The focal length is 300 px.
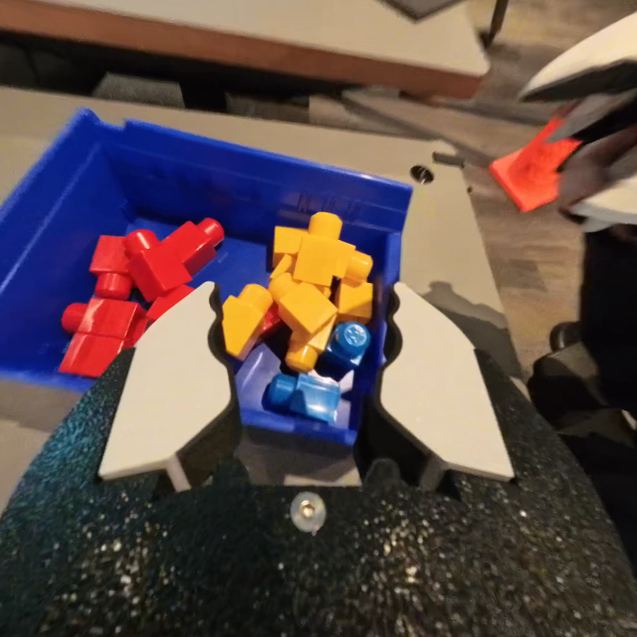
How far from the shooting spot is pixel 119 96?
1.297 feet

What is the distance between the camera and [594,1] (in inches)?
101.86

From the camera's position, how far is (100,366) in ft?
0.729

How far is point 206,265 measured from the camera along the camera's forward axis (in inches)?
11.91

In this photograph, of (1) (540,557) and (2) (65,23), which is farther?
(2) (65,23)

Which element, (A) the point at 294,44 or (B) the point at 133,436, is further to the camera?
(A) the point at 294,44

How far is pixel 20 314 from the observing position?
0.663 feet

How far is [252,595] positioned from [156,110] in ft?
1.634

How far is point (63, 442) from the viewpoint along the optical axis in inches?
2.47

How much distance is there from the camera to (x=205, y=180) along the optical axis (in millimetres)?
266

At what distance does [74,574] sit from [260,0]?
0.524 metres

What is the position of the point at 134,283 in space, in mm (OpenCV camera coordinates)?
(-169, -34, 264)

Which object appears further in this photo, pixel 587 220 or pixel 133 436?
pixel 587 220

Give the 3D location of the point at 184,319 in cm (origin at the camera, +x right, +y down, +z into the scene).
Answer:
(-4.5, 0.0, 9.8)

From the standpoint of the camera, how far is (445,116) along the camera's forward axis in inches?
63.08

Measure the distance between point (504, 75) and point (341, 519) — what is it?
2.684 meters

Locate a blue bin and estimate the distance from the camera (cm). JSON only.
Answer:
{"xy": [64, 199], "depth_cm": 21.9}

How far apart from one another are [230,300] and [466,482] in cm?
20.0
